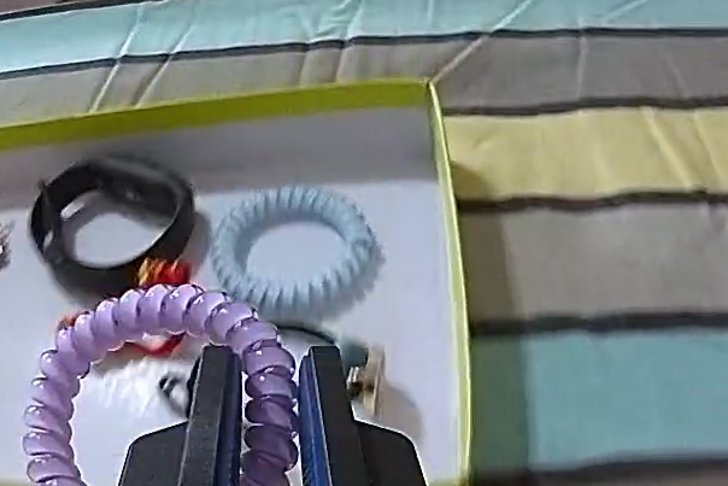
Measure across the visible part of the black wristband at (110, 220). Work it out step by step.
Real span ≈ 5.7 cm
Edge pixels: (47, 263), (177, 176)
Span in pixels = √((177 - 47)² + (263 - 176)²) = 156 px
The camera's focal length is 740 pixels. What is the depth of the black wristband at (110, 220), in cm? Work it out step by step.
Depth = focal length × real span / span in pixels = 740 × 5.7 / 156 = 27.0 cm
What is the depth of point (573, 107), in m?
0.28
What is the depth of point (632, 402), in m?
0.18
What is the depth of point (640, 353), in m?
0.19
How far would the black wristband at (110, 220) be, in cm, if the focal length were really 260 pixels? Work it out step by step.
Depth = focal length × real span / span in pixels = 260 × 5.7 / 156 = 9.5 cm
